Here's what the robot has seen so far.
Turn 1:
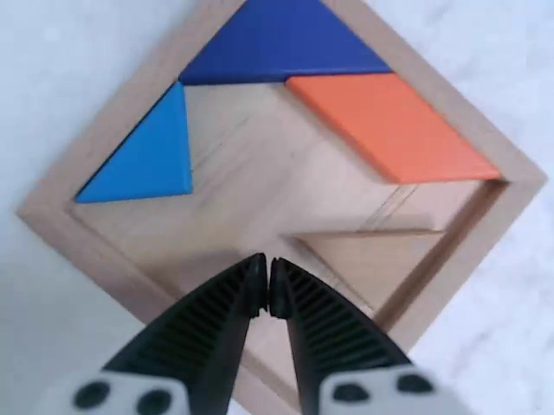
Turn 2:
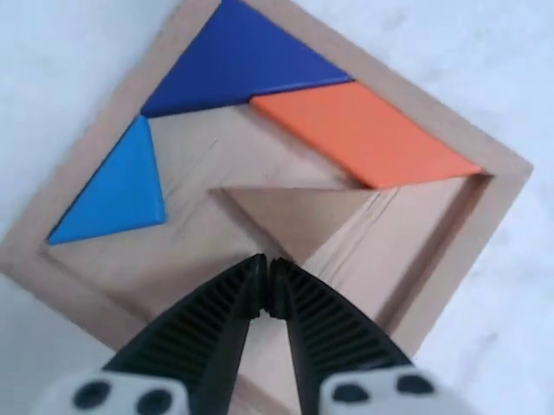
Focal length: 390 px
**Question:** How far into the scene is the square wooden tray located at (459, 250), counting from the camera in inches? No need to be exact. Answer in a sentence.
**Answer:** From where the picture was taken, the square wooden tray located at (459, 250) is about 5in away.

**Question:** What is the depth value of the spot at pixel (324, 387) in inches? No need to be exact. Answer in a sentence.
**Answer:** From where the picture was taken, the spot at pixel (324, 387) is about 3in away.

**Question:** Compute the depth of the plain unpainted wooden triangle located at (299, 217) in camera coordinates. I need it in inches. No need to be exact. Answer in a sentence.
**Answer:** The distance between the lens and the plain unpainted wooden triangle located at (299, 217) is 5in.

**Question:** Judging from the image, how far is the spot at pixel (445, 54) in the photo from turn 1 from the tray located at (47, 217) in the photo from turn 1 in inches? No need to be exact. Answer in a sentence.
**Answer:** A straight line from the spot at pixel (445, 54) in the photo from turn 1 to the tray located at (47, 217) in the photo from turn 1 would be 5in long.

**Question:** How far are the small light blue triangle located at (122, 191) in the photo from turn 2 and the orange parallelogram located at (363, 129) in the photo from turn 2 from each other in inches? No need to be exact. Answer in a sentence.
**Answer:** The estimated distance from the orange parallelogram located at (363, 129) in the photo from turn 2 to the small light blue triangle located at (122, 191) in the photo from turn 2 is 3in.

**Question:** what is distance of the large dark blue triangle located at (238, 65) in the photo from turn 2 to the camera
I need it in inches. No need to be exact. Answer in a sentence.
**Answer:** The depth of the large dark blue triangle located at (238, 65) in the photo from turn 2 is 5in.

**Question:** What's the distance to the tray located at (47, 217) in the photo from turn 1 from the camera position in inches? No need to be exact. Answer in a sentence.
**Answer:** The camera sees the tray located at (47, 217) in the photo from turn 1 at a depth of 5in.

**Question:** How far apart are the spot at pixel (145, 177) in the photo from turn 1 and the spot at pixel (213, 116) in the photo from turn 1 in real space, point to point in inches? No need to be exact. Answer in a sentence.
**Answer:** The direct distance between the spot at pixel (145, 177) in the photo from turn 1 and the spot at pixel (213, 116) in the photo from turn 1 works out to 1in.

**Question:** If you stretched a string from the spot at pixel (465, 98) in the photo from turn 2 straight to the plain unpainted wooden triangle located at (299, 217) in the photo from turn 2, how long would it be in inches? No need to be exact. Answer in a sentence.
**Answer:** The segment joining the spot at pixel (465, 98) in the photo from turn 2 and the plain unpainted wooden triangle located at (299, 217) in the photo from turn 2 has a length of 3in.

